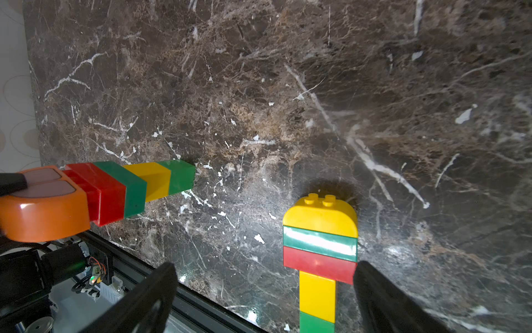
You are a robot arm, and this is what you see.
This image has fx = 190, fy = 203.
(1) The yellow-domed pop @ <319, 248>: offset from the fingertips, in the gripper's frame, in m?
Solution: 0.046 m right, 0.044 m down and 0.053 m forward
